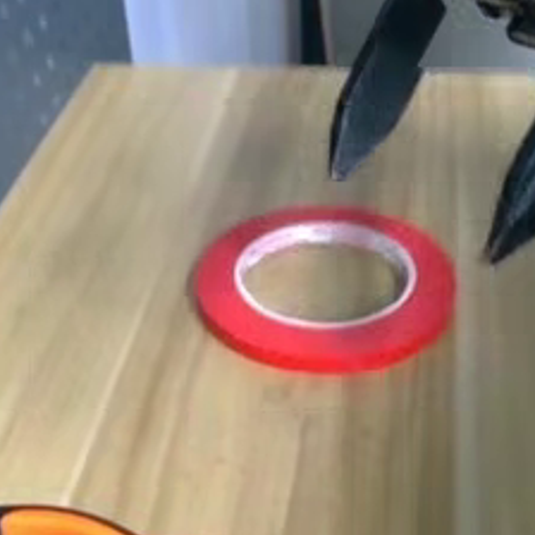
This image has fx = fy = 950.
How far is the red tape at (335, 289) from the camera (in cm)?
41.0
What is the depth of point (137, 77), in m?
0.58
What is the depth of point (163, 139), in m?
0.52
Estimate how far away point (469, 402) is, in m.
0.36
